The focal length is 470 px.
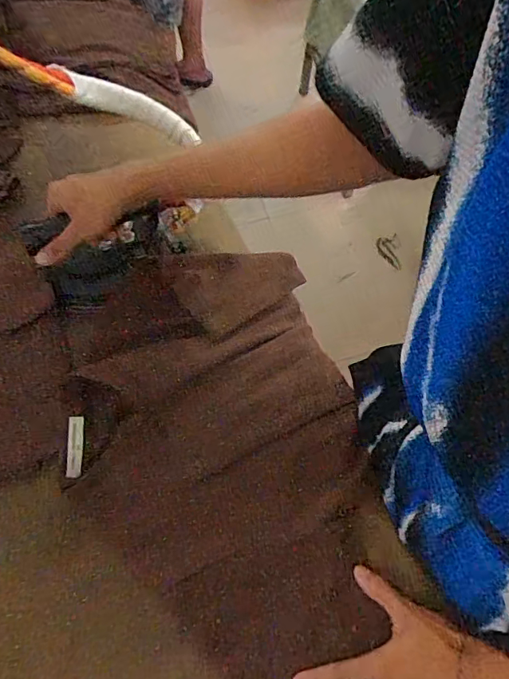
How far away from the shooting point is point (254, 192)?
480mm

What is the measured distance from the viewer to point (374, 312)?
166.1 centimetres

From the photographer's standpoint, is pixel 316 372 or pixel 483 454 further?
pixel 316 372

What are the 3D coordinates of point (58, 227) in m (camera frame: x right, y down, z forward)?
(-0.216, -0.123, 0.525)

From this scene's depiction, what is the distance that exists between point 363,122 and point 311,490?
0.36 meters

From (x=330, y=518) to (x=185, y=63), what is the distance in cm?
166.9

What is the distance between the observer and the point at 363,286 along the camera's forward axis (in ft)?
5.35

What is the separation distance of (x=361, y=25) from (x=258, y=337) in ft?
1.12

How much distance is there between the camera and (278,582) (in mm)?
488

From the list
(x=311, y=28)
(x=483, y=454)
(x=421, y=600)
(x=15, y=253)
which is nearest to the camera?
(x=483, y=454)

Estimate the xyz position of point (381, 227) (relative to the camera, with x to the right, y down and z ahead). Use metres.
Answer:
(0.419, -0.367, 1.560)

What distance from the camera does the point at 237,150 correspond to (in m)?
0.45

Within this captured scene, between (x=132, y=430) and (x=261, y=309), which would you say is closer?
(x=132, y=430)

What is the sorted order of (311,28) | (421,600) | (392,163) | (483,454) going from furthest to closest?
1. (311,28)
2. (421,600)
3. (392,163)
4. (483,454)

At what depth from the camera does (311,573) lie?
489mm

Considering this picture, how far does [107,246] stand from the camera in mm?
539

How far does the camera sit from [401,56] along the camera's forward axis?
12.48 inches

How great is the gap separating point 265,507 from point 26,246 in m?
0.39

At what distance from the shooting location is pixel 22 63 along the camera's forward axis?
1.612 feet

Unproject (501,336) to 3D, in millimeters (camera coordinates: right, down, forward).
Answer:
(142, -2, 272)

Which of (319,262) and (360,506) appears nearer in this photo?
(360,506)

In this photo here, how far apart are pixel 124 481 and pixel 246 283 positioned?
0.27m

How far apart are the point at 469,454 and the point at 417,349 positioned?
7.4cm
